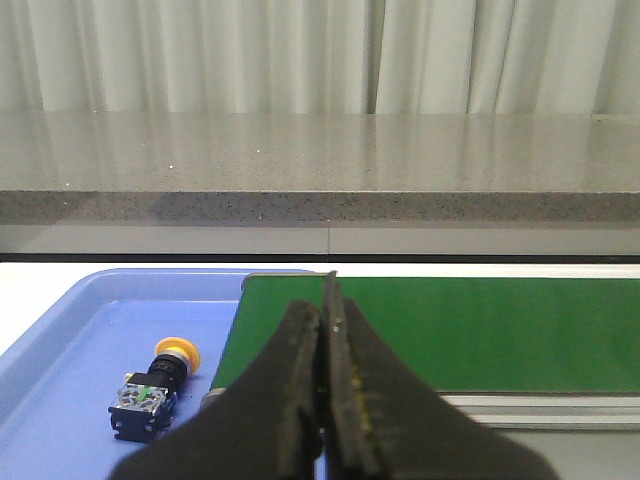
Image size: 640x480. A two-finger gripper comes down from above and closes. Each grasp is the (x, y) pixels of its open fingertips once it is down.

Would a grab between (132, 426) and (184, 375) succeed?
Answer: No

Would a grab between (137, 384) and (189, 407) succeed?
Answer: Yes

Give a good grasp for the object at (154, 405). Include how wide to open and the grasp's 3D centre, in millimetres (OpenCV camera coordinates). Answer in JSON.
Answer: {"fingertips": [[101, 397], [202, 404]], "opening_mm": 79, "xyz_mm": [-128, 139, 374]}

